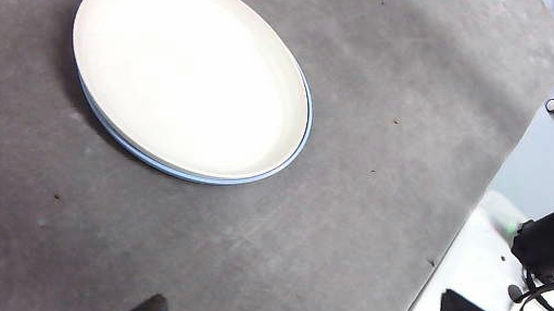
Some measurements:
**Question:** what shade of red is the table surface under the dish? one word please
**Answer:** grey

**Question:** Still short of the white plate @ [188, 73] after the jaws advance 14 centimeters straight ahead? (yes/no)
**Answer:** Yes.

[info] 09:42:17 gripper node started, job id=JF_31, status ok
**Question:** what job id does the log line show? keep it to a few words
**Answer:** JF_31

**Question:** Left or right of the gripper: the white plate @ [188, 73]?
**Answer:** left

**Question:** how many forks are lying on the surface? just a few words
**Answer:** no forks

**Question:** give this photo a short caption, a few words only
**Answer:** a round dish on a plain tabletop

